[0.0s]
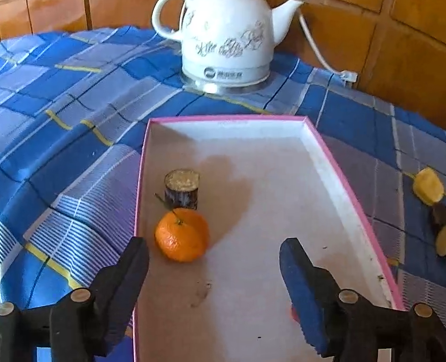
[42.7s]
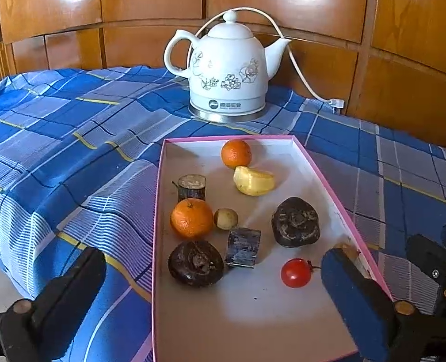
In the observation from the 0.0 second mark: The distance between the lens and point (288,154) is 304mm.
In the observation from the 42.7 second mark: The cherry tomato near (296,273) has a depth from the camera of 210mm.
